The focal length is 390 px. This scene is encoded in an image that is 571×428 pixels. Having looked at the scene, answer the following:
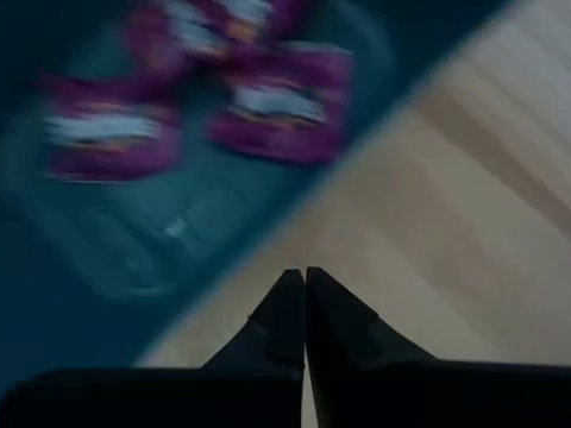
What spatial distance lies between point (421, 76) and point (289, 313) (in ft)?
0.686

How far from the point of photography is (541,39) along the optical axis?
0.798 feet

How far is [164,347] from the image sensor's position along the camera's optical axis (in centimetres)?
22.5

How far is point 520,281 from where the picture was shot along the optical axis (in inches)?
9.22

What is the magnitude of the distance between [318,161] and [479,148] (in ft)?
0.316

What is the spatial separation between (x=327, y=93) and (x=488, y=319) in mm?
163

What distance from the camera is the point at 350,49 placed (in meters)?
0.238

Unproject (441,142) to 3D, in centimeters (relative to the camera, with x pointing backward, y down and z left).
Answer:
(-23.8, -4.3, -9.3)

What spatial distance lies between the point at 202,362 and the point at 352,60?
203 mm

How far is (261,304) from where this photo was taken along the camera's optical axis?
0.260ft

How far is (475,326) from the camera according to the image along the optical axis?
0.760 feet

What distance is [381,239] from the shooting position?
0.764ft

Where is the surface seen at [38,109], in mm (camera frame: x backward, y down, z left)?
(-231, -66, 156)

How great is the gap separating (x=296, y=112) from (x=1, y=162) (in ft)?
0.611

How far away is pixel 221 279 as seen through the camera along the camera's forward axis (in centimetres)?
22.8

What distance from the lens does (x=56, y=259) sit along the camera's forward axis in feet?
0.741

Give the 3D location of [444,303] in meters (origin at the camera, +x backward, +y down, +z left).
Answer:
(-0.232, 0.053, -0.092)

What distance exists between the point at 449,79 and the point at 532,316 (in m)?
0.148
